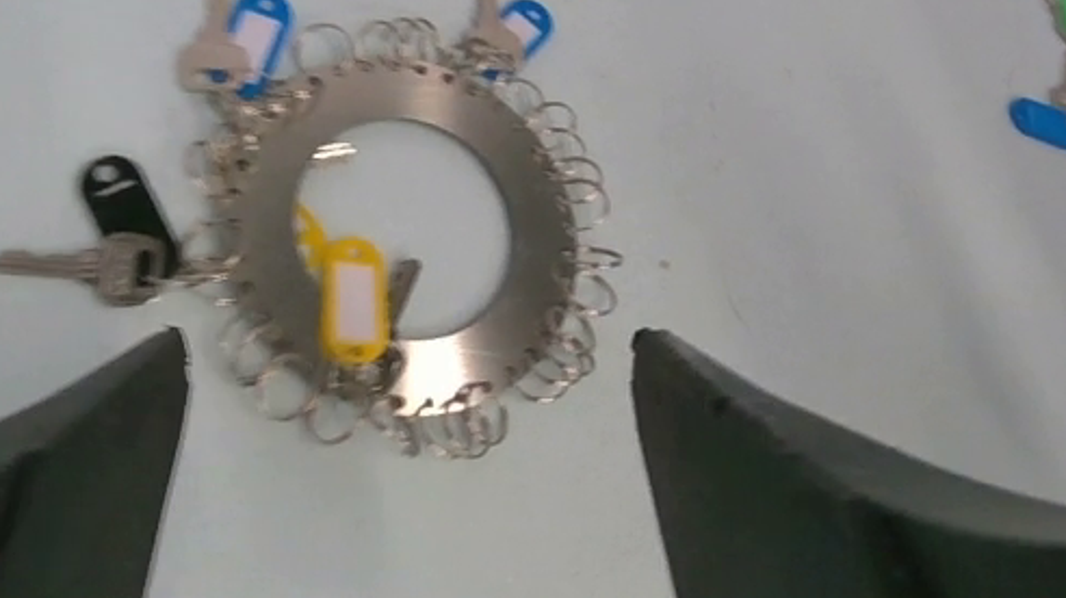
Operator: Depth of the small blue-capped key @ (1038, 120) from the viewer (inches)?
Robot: 18.1in
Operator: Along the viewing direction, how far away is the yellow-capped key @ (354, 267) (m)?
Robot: 0.308m
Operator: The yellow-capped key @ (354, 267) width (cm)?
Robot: 2.3cm
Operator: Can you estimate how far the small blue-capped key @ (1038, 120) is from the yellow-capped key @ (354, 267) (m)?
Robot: 0.402m
